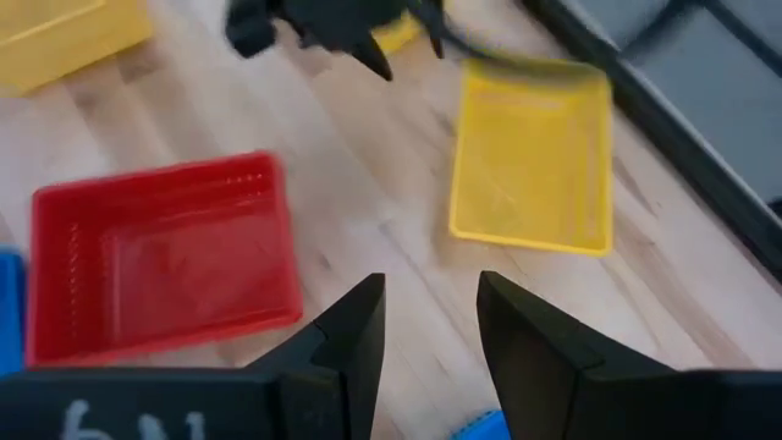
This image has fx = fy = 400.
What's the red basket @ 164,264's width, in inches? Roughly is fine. ~6 inches
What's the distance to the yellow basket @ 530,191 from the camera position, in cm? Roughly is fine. ~34 centimeters
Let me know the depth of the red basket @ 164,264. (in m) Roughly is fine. ~0.30 meters
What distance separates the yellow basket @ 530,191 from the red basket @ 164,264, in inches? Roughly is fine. ~12 inches
